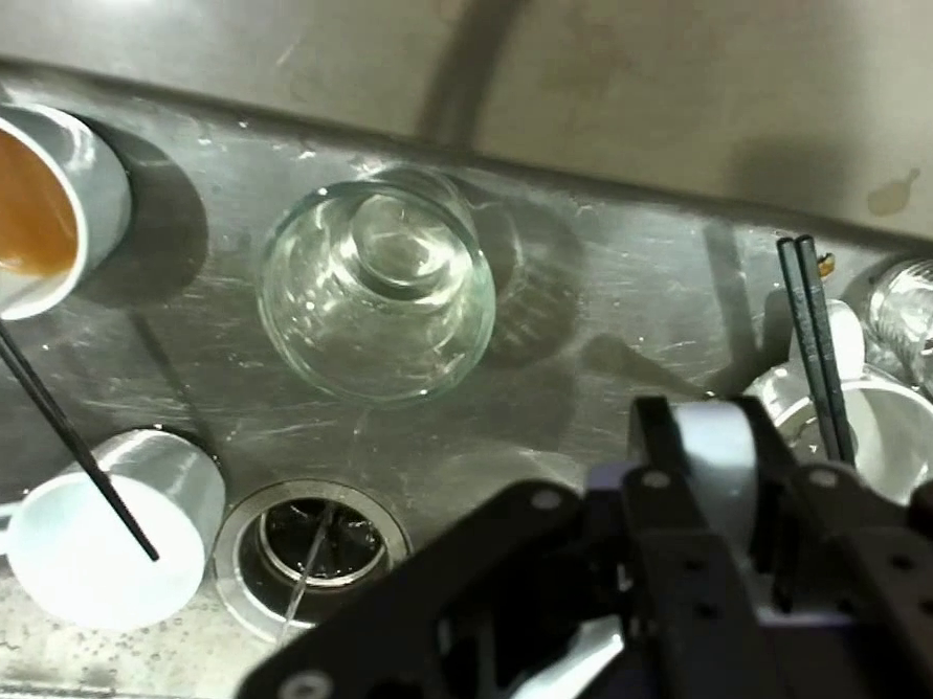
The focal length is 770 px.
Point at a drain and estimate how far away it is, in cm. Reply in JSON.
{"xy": [262, 547], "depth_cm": 46.7}
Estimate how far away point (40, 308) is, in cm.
32.8
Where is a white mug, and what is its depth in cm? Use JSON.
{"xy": [85, 571], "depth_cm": 37.9}
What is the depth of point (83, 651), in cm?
47.3
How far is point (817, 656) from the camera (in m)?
0.090
